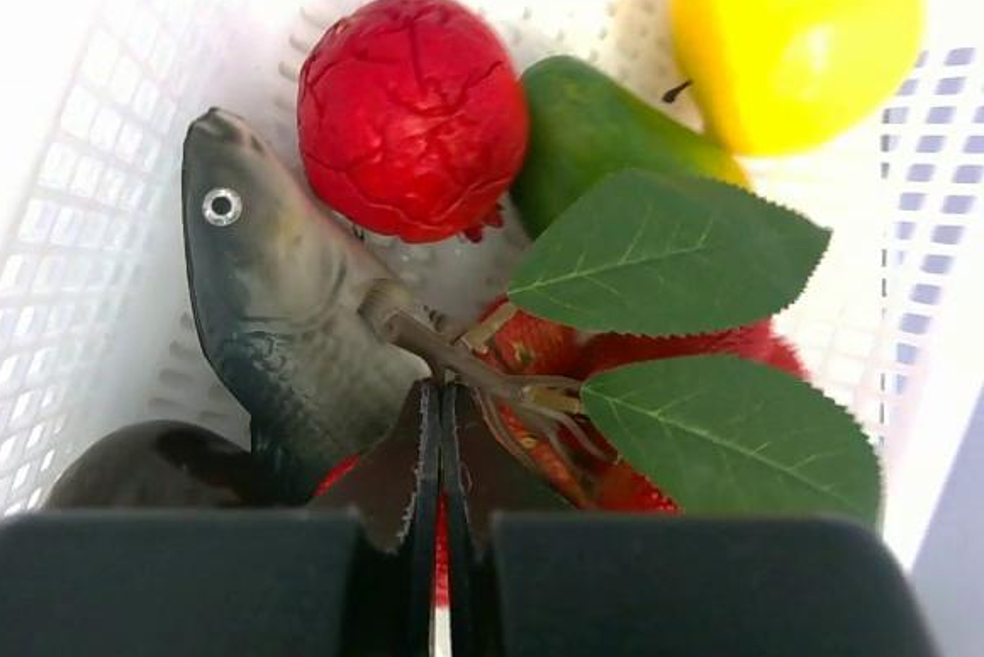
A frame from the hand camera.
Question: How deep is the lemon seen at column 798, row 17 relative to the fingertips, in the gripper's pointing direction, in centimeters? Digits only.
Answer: 11.3

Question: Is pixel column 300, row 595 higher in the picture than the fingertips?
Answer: no

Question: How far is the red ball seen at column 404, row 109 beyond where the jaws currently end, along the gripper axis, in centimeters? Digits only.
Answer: 5.9

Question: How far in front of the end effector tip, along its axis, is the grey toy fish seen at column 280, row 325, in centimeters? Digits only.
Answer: 3.2

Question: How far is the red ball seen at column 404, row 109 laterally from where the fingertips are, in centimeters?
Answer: left: 0.8

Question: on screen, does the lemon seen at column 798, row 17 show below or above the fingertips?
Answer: above

